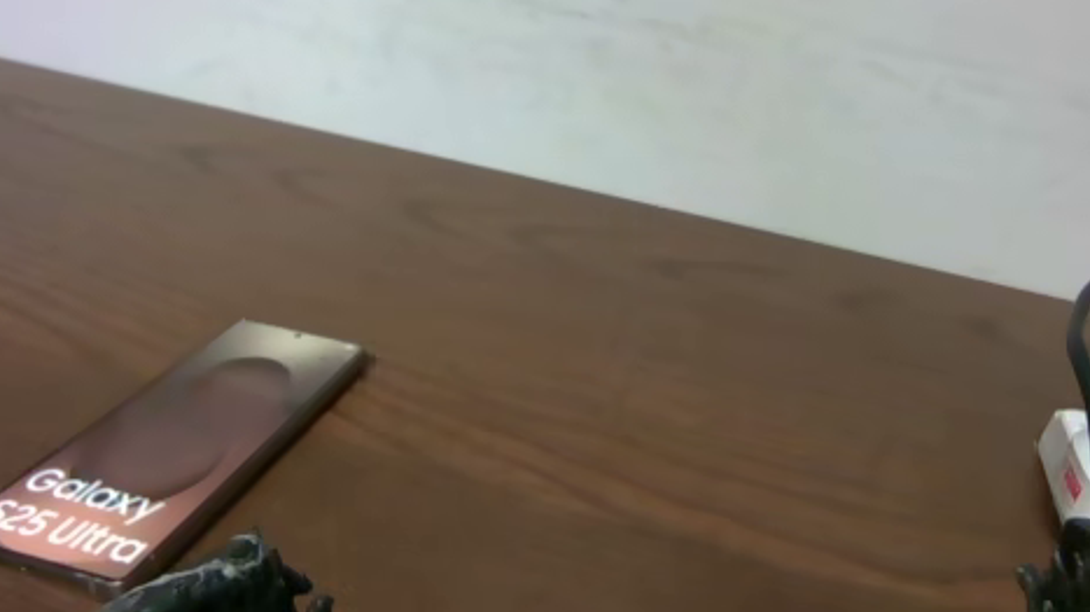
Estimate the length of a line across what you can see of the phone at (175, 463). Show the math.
True size ≈ 15.6 cm
Endpoints: (25, 569), (346, 343)
Size in the image = √((346 − 25)² + (569 − 343)²) = 393 px
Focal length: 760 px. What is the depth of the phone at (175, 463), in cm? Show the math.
Distance from the camera = focal length × true size ÷ size in the image = 760 × 15.6 ÷ 393 = 30.2 cm
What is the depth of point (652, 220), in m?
0.584
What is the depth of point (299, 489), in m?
0.315
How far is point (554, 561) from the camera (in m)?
0.298
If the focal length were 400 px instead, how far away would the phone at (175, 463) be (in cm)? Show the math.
Distance from the camera = focal length × true size ÷ size in the image = 400 × 15.6 ÷ 393 = 15.9 cm
